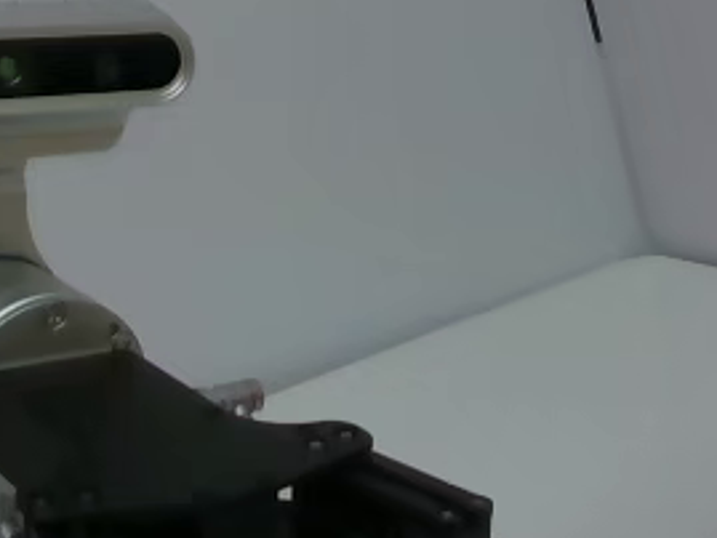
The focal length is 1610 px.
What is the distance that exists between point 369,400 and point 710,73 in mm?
260

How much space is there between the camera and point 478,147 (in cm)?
99.5

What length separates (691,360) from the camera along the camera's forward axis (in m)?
0.819

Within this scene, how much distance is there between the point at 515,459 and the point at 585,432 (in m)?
0.036

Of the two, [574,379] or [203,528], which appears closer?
[203,528]

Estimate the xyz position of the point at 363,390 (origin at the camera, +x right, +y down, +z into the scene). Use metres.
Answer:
(0.003, 0.069, 0.915)

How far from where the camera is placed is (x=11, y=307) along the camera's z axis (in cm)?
42.3

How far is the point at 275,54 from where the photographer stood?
3.093 feet

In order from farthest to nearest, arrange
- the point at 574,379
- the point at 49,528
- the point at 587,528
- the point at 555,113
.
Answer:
the point at 555,113
the point at 574,379
the point at 587,528
the point at 49,528

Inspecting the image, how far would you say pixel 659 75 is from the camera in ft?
3.110

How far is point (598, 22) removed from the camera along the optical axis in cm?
99.3

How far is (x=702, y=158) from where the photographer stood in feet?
3.081

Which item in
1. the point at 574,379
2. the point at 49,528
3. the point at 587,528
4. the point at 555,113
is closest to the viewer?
the point at 49,528

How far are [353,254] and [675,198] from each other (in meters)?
0.196

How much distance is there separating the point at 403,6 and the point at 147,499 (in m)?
0.646

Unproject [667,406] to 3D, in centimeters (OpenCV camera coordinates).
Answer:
(14.5, 6.5, 76.8)

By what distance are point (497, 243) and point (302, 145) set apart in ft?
0.469

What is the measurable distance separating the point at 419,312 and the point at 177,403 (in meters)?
0.604

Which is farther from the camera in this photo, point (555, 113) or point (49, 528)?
point (555, 113)

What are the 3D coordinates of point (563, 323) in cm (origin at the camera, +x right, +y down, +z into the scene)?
(11.8, 3.2, 93.5)

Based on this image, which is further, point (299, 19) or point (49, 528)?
point (299, 19)

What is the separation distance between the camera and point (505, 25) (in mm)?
987

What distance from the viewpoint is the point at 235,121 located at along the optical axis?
0.942 m
